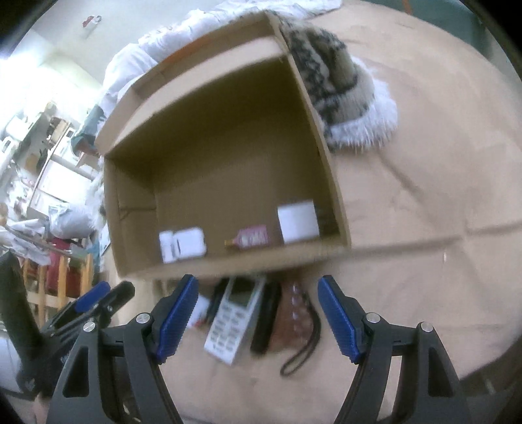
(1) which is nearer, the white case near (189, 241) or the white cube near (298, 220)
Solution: The white cube is the nearer one.
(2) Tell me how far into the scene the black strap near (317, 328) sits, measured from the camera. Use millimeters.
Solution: 193 millimeters from the camera.
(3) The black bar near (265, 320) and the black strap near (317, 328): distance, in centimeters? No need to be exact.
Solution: I get 6 centimeters.
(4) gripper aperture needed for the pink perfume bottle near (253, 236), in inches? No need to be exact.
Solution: Just about 1 inch.
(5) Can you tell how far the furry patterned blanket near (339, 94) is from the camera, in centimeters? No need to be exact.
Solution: The camera is 23 centimeters from the furry patterned blanket near (339, 94).
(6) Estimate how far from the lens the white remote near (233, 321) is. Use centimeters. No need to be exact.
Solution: Depth: 22 centimeters.
